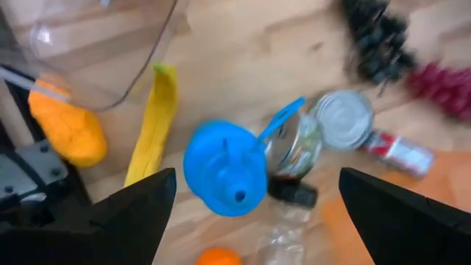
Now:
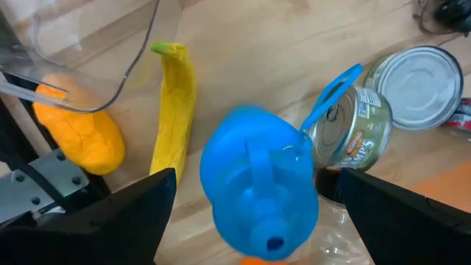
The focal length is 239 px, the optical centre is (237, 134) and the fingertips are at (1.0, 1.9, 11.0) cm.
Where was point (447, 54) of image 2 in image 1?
[363, 98]
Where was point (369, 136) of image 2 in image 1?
[306, 150]
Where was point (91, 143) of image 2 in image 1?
[80, 138]
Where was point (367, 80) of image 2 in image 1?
[310, 110]
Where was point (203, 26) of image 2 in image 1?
[188, 52]
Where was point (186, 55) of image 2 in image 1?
[175, 75]
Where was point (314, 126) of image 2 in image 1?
[269, 141]
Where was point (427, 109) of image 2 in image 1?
[349, 135]
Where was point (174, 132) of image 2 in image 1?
[154, 136]
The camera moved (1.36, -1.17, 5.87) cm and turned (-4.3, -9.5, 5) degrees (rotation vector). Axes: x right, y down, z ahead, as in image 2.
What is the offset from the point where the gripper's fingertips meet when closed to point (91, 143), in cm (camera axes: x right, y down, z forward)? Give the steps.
Same point in image 1: (80, 138)
Lens distortion: small
Corrected for the turn = (80, 138) rotated by (4.3, 9.5, -5) degrees = (132, 131)
Shift in x = 132 - 91 = 41 px
Pixels from centre = 132 - 237 = -105 px
Depth = (focal length * move right - pixels from centre * move ahead) / shift = (239 * 1.36 - (-105) * 5.87) / 41 = (325.04 - (-616.35)) / 41 = 941.39 / 41 = 23.0 cm
Right of the camera ≈ -14.2 cm
Down from the camera ≈ 0.8 cm
Offset = (right, down, depth) - fingertips = (-14.2, 0.8, 23.0) - (1.0, 1.9, 11.0) = (-15.2, -1.1, 12.0) cm
Would closing now pinch that exact spot? no
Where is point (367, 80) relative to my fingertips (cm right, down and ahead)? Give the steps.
Same point in image 1: (310, 110)
Lens distortion: small, but the parallax is too slight for a reliable depth
Depth ≈ 25.4 cm
Right of the camera = (x - centre x) * depth / focal length = (367 - 237) * 25.4 / 239 = 13.8 cm
Down from the camera = (y - centre y) * depth / focal length = (80 - 134) * 25.4 / 239 = -5.7 cm
Offset = (right, down, depth) - fingertips = (13.8, -5.7, 25.4) - (1.0, 1.9, 11.0) = (12.8, -7.6, 14.4) cm
Would closing now pinch that exact spot? no
